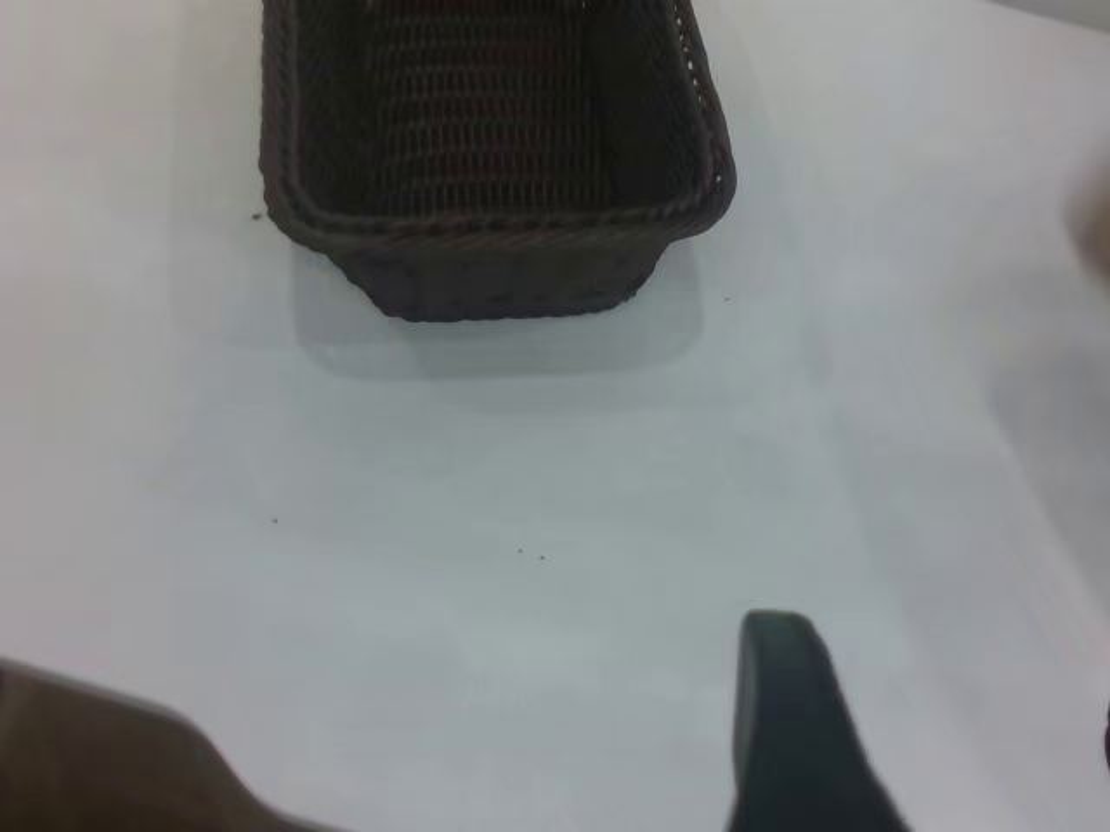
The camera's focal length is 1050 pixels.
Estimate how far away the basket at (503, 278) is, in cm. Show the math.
Physical size ≈ 19.6 cm
Opposite edges: (259, 161), (734, 161)
Size in the image = 734 − 259 = 475 px
Distance from the camera = focal length × physical size ÷ size in the image = 1050 × 19.6 ÷ 475 = 43.3 cm
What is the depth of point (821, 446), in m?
0.508
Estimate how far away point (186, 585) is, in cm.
44.8
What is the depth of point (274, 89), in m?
0.453
